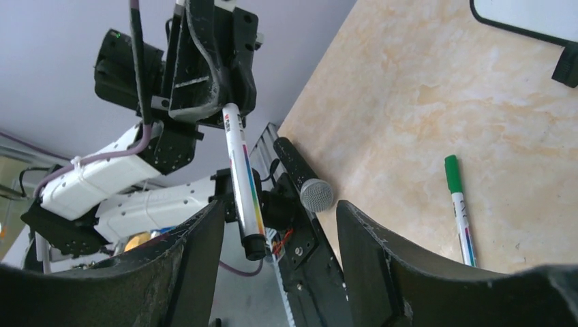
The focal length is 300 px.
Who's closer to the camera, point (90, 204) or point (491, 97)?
Closer: point (491, 97)
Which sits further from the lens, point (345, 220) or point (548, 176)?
That's point (548, 176).
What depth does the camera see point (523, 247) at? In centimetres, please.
24.0 centimetres or so.
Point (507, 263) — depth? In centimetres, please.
Roughly 24.6 centimetres.
